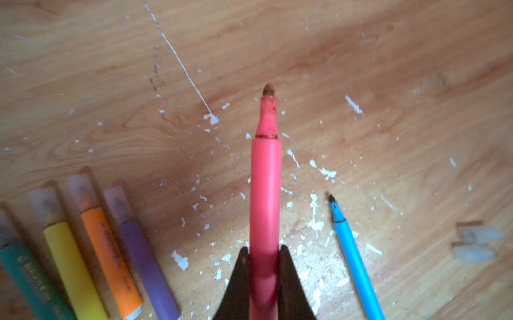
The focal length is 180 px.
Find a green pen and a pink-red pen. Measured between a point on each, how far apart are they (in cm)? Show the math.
Green pen: at (49, 302), depth ≈ 15.2 cm
Pink-red pen: at (266, 146), depth ≈ 8.4 cm
Offset across the image ≈ 21.7 cm
Depth offset = 15.2 - 8.4 = 6.8 cm
Total distance = sqrt(offset across the image^2 + depth offset^2) = sqrt(21.7^2 + 6.8^2) = 22.7 cm
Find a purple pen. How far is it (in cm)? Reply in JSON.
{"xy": [136, 243], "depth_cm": 16.6}
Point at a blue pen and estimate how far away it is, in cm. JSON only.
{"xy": [360, 277], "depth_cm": 17.6}
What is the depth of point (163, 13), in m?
0.228
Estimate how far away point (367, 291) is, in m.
0.174
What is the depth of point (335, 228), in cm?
18.8
